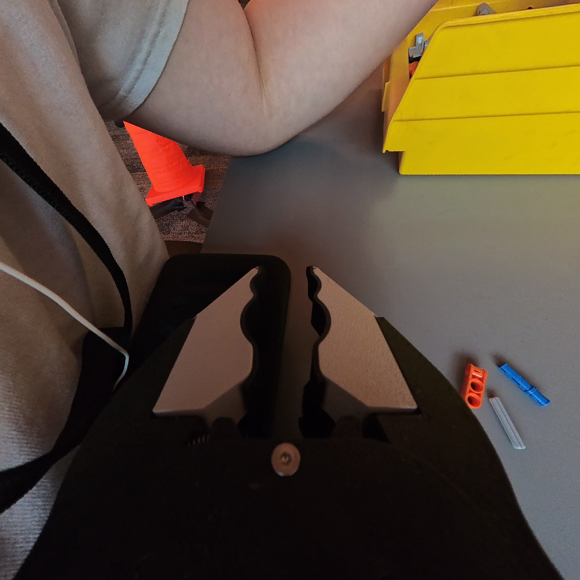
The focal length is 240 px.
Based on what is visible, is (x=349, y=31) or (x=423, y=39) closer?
(x=349, y=31)

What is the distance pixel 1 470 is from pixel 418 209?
0.27m

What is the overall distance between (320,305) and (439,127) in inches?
6.79

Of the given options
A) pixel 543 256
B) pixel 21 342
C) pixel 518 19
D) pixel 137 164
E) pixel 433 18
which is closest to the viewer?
pixel 21 342

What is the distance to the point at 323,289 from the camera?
111mm

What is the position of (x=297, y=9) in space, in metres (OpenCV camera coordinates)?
(0.005, -0.200, 0.174)

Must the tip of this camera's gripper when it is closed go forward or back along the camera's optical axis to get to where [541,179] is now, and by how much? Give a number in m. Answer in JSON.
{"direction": "forward", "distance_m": 0.043}

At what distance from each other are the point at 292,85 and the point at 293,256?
0.14m

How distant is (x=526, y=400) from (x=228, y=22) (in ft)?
1.00

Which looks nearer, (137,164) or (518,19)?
(518,19)

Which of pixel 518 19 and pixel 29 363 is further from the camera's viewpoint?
pixel 518 19

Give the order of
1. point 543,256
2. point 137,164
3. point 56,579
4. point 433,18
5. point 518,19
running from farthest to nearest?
point 137,164 > point 433,18 > point 543,256 > point 518,19 > point 56,579

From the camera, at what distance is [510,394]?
0.435 feet

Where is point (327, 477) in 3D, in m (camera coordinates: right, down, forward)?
(0.007, 0.037, 0.047)

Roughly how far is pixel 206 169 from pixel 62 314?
1514 millimetres

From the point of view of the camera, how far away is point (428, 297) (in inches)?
6.48

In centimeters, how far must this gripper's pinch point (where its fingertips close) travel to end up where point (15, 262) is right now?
12.5

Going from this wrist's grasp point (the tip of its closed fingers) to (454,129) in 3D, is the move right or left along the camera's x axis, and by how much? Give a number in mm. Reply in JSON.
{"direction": "right", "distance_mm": 120}

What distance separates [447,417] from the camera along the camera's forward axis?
0.06 m

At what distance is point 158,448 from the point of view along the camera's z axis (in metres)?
0.06

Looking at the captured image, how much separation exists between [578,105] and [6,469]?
1.117 ft

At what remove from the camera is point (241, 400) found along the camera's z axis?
71 millimetres

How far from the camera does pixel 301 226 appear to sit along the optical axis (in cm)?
21.0

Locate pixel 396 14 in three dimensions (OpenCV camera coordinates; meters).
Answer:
(0.075, -0.194, 0.171)

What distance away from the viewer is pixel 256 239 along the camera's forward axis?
8.30 inches

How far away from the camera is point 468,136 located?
6.99 inches

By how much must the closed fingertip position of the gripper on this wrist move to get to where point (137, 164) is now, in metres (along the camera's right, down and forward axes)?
(-0.942, -0.763, 1.356)
